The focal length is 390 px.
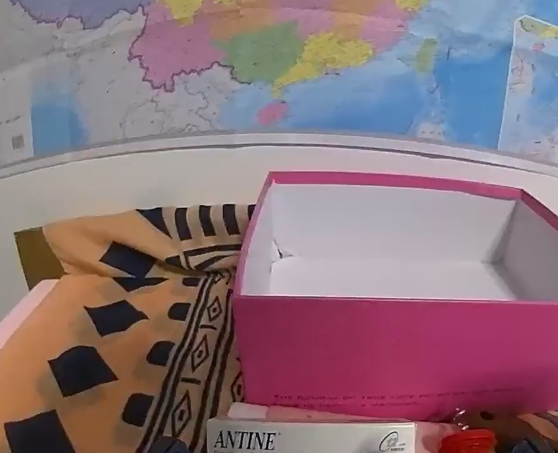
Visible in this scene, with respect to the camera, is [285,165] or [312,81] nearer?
[312,81]

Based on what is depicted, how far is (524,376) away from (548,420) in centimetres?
5.6

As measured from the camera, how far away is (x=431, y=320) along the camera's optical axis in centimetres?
19.1

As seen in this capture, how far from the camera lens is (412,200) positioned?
40.8cm

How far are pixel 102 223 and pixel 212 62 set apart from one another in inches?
9.23

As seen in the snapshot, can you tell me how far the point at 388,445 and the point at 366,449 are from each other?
0.45 inches

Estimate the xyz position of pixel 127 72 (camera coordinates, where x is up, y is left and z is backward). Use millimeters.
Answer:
(202, 193, -441)

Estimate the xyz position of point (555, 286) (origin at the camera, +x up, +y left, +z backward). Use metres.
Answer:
(-0.045, -0.268, -0.308)

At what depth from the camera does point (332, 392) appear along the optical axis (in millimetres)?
218

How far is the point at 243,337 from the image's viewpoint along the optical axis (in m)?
0.206

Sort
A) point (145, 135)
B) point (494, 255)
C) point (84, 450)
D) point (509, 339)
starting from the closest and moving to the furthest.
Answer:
point (509, 339) < point (84, 450) < point (494, 255) < point (145, 135)

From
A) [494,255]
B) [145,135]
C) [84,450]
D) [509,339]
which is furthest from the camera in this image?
[145,135]

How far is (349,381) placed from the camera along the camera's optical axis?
213 mm

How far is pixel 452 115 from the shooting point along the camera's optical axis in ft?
1.370

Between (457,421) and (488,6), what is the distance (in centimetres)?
44.6

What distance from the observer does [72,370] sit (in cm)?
29.2

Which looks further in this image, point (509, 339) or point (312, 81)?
point (312, 81)

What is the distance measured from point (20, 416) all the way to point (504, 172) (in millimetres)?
571

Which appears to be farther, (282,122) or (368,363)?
(282,122)

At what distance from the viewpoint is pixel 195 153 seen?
0.470 meters

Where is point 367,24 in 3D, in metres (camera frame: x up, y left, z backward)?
(0.236, -0.086, -0.396)

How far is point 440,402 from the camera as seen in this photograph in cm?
21.7

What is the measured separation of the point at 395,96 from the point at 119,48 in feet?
1.115
